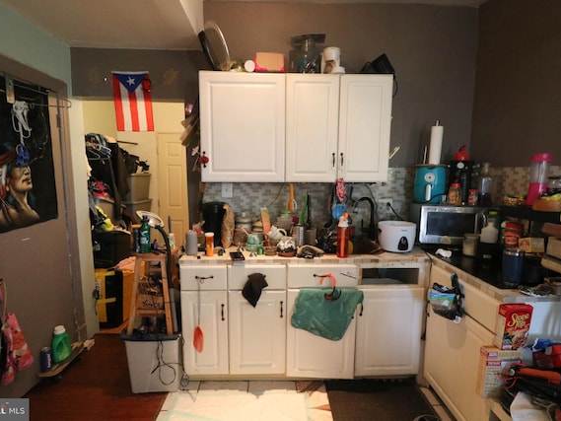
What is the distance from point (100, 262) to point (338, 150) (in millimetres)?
2603

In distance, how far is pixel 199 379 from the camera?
2167 millimetres

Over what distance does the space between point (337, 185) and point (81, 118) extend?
2.24 m

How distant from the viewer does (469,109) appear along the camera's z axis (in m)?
2.52

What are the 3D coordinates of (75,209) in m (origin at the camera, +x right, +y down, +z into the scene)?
(-1.69, -0.01, 2.44)

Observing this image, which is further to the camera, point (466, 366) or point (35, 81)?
point (35, 81)

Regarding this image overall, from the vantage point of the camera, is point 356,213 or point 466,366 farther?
point 356,213

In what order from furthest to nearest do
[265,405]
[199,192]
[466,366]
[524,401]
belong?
[199,192]
[265,405]
[466,366]
[524,401]

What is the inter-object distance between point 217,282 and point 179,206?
271 cm

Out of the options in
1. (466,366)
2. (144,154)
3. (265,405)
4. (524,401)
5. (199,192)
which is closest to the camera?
(524,401)

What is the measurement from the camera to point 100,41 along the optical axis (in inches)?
90.4

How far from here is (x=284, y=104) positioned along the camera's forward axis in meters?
2.14

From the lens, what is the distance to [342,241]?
2.07 meters

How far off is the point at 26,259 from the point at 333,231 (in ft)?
7.05

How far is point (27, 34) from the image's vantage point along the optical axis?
6.39 ft

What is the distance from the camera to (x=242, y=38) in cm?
236

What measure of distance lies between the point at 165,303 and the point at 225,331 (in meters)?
0.45

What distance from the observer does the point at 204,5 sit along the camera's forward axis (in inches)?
91.1

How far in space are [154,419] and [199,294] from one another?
782 mm

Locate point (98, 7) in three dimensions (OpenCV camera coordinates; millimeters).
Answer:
(-1095, -1218, 1779)

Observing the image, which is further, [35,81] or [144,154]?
[144,154]

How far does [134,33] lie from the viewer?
2.12 meters

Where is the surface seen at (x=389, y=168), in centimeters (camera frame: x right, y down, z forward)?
(93, -36, 255)
